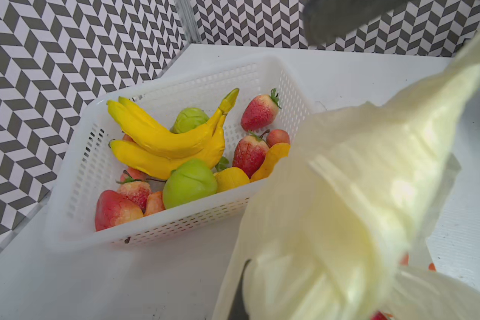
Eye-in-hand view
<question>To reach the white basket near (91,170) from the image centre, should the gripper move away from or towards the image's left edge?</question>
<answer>towards</answer>
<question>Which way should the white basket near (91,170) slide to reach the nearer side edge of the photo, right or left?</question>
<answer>left</answer>
